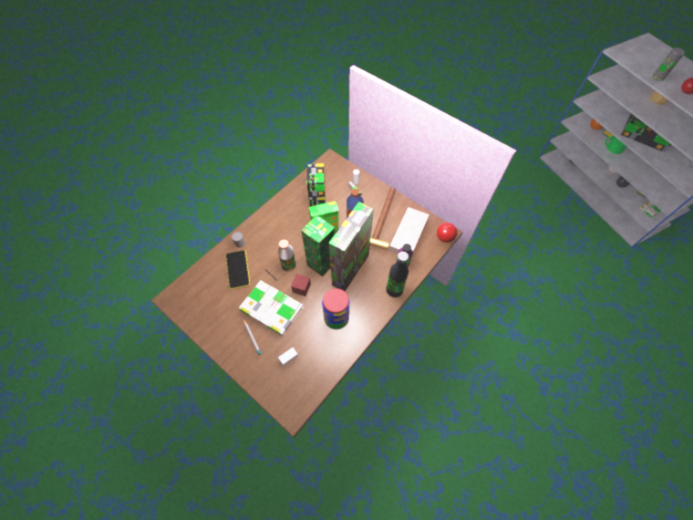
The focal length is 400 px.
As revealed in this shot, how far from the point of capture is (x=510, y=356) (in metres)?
1.948

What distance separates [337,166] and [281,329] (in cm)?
74.6

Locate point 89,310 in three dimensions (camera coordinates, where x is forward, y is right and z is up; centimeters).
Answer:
(205.7, -133.5, -26.2)

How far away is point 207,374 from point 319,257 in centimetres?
100.7

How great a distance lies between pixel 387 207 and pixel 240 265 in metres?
0.592

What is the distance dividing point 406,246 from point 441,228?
7.20 inches

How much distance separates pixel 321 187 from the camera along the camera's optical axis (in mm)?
1431

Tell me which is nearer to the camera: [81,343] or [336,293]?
[336,293]

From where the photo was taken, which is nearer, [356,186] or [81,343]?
[356,186]

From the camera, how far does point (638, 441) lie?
69.26 inches

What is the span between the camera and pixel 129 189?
246.1cm

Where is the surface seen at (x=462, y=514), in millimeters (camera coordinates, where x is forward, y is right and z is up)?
(1618, 477, -1043)

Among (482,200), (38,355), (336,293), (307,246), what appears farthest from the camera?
(38,355)

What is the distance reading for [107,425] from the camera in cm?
178.0

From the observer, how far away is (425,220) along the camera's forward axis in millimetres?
1482

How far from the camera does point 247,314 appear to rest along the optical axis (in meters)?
1.318

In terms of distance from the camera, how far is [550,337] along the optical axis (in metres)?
1.999

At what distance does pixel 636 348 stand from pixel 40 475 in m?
2.802

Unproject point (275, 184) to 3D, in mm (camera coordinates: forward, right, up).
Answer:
(2485, -443, 471)

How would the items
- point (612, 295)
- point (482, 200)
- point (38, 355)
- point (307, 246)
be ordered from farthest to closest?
point (612, 295) > point (38, 355) > point (482, 200) > point (307, 246)

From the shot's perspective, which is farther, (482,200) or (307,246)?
(482,200)

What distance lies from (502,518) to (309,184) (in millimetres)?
1546

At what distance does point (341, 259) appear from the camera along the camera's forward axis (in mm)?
1184
